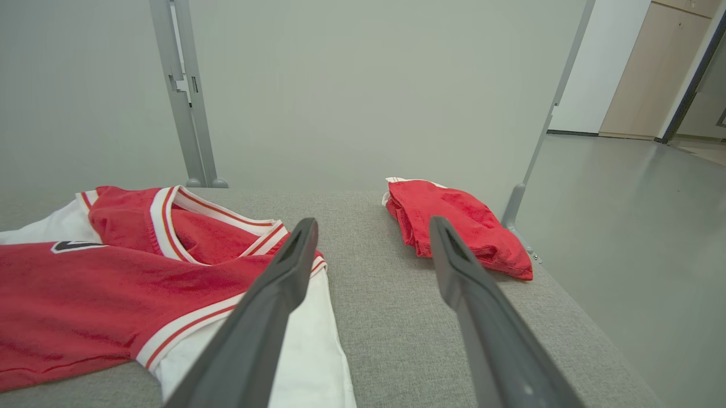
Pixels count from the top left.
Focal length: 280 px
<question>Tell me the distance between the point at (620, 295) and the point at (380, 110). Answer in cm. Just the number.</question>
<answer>122</answer>
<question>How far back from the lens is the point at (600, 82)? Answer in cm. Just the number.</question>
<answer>270</answer>
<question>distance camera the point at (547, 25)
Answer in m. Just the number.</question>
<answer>0.71</answer>
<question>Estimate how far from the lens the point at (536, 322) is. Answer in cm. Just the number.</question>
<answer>27</answer>
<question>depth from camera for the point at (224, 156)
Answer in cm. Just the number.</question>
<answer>75</answer>
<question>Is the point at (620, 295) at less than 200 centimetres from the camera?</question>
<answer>yes</answer>
